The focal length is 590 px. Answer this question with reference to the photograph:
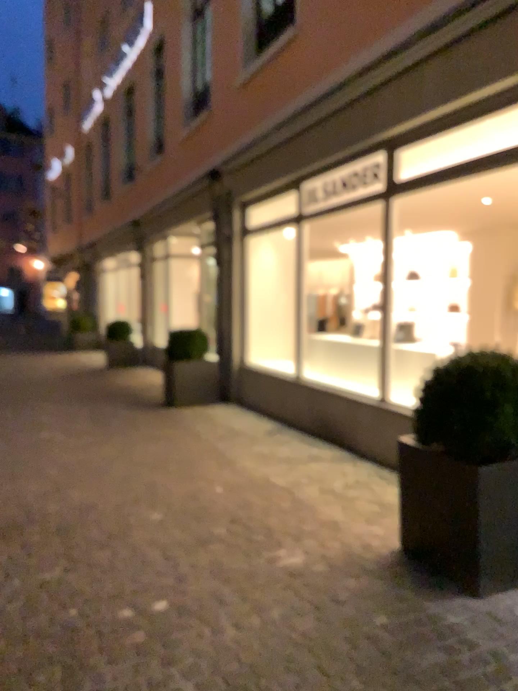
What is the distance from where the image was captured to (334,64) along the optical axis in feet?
16.0

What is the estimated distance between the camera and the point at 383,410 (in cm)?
461

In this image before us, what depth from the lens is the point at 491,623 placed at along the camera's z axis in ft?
7.70

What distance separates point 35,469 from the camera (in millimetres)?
4773

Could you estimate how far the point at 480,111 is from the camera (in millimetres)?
3615

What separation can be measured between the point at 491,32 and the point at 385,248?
5.48ft

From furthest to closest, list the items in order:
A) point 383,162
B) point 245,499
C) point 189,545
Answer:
point 383,162 > point 245,499 > point 189,545

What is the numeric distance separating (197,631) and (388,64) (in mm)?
3760

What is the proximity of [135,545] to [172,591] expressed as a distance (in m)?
0.62

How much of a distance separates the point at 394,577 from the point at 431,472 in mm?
516

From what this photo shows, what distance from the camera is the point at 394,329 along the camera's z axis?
4.75m

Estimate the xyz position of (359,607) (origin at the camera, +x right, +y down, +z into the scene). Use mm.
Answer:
(425, 1135, 2477)

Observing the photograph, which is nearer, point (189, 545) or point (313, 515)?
point (189, 545)

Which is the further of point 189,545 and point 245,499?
point 245,499

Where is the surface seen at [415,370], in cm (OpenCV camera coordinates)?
(127, 26, 475)

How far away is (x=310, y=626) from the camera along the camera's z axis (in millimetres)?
2348

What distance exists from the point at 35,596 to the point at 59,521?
38.1 inches

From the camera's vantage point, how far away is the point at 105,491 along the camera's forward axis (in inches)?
164

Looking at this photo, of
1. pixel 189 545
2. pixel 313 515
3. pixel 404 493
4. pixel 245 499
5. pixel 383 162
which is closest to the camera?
pixel 404 493

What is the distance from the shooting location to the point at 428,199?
4.38 meters

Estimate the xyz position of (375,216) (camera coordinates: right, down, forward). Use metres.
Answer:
(0.95, -0.99, 4.78)

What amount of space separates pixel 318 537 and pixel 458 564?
80 cm
